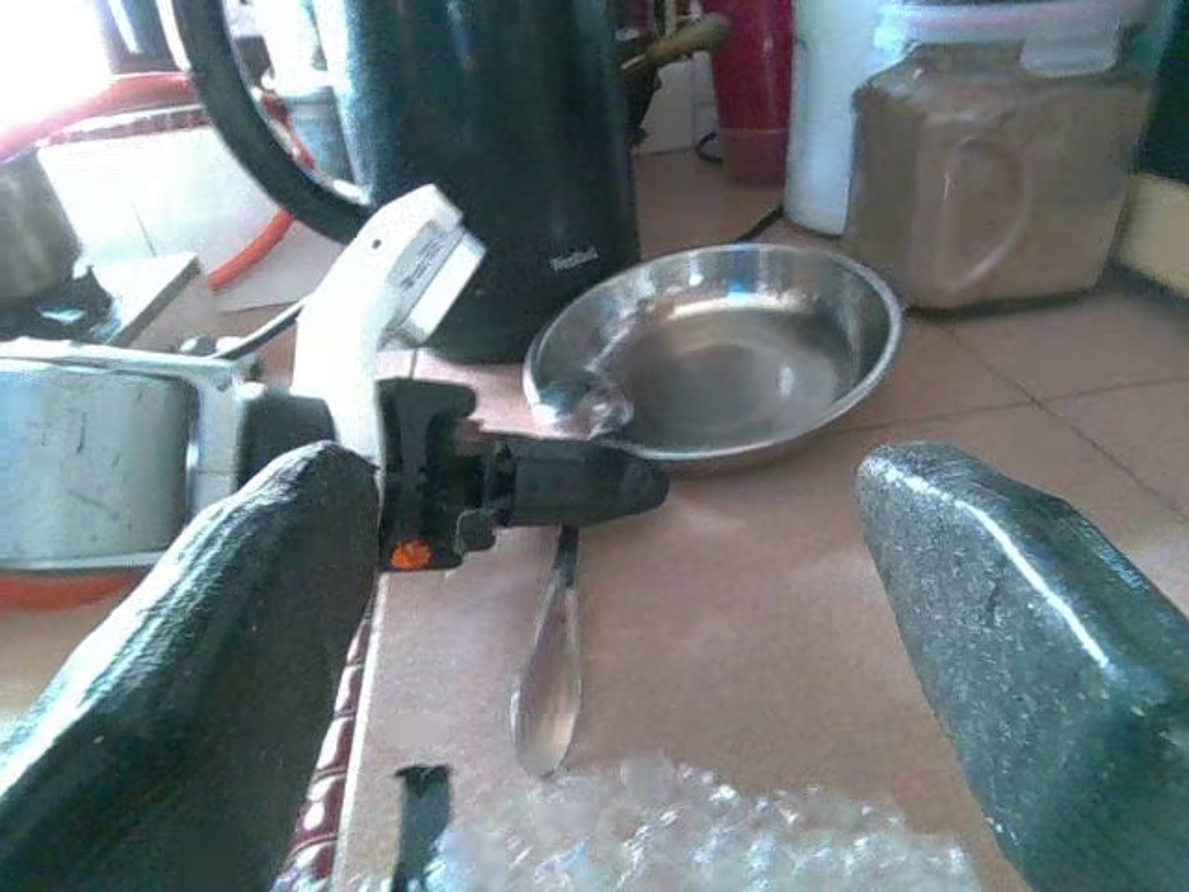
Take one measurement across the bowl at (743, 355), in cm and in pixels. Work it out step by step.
Physical span ~ 16.0 cm
Opposite edges: (526, 355), (896, 355)
Span in the image = 896 - 526 = 370 px
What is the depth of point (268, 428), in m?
0.200
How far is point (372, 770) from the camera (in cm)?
21.2
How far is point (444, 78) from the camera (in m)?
0.346
